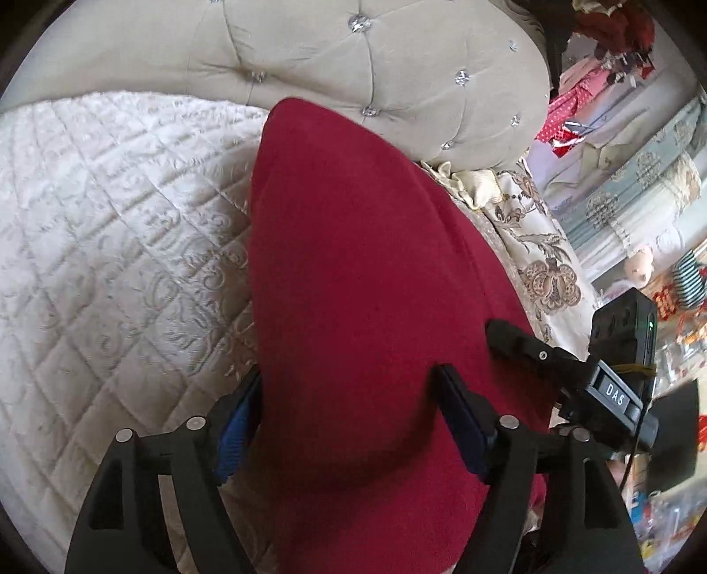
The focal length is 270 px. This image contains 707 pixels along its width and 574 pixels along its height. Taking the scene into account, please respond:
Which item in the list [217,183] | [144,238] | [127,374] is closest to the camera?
[127,374]

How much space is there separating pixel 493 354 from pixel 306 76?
325 millimetres

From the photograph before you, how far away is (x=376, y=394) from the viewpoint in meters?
0.10

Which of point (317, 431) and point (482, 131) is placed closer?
point (317, 431)

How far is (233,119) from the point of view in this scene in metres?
0.21

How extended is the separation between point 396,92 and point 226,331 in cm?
33.3

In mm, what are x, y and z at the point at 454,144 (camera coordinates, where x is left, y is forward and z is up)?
(-168, 383, 254)

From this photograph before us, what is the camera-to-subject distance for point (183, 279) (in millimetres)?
123

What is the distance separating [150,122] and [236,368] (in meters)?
0.23

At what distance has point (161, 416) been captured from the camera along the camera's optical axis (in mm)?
89

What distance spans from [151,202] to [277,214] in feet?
0.31

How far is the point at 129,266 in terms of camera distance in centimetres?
10.7

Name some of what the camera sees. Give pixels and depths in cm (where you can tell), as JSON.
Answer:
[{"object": "dark red cloth", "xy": [367, 283], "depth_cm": 11.7}, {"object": "grey padded headboard", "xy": [354, 66], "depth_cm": 22.8}, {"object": "white quilted bed cover", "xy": [111, 247]}]

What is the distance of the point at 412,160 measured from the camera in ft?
1.33

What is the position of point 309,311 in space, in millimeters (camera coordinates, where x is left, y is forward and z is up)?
(18, 108, -6)

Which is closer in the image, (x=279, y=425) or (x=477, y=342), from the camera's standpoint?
(x=279, y=425)

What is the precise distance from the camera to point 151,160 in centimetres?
13.9

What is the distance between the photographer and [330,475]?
96mm
